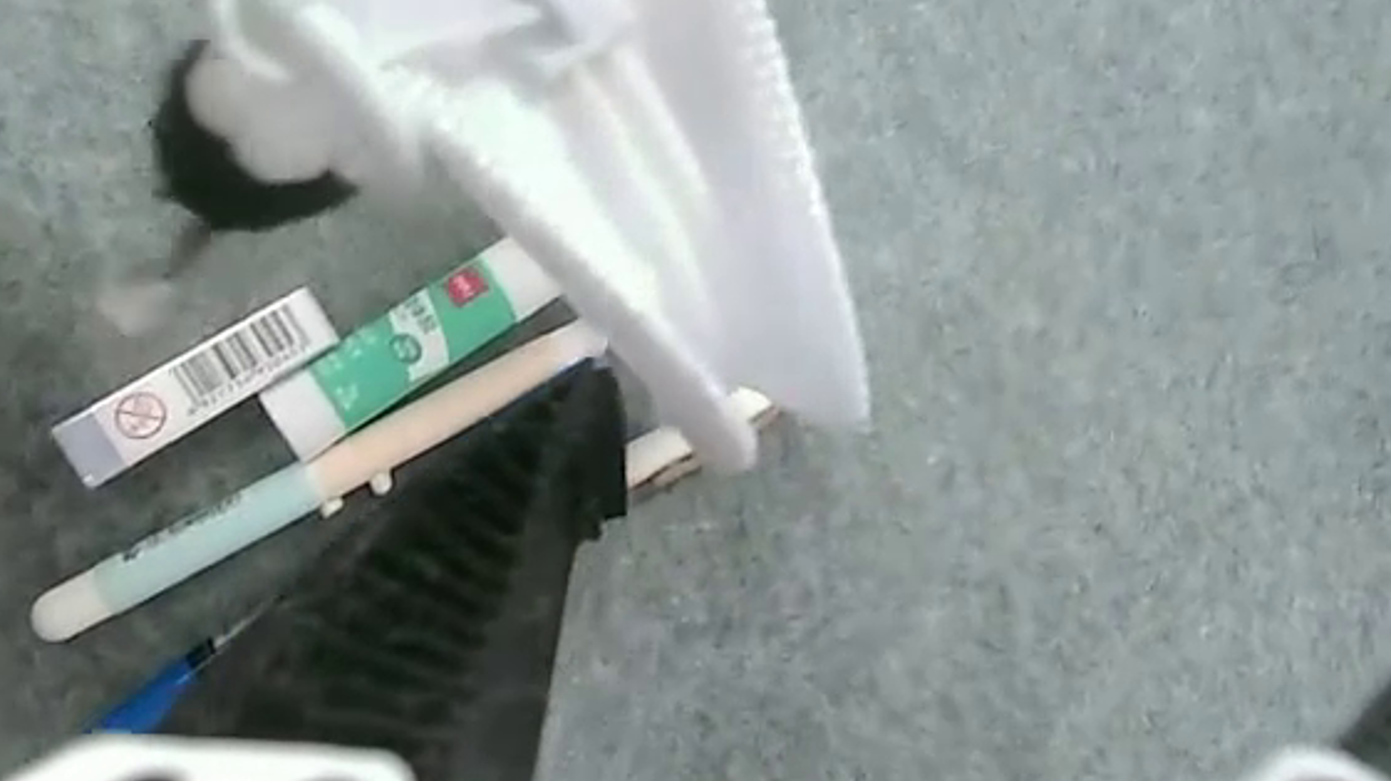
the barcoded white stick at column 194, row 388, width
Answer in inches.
0.6 inches
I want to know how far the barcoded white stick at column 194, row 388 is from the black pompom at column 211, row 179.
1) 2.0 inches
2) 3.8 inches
1)
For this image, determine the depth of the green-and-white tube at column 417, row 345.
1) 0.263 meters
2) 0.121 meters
1)
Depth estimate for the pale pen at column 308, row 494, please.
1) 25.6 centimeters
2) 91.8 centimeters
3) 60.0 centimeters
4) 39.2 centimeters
1)
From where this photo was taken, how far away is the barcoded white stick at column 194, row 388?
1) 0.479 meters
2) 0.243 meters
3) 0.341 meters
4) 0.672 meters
2)
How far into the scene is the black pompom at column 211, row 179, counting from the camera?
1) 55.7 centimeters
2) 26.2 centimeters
2)
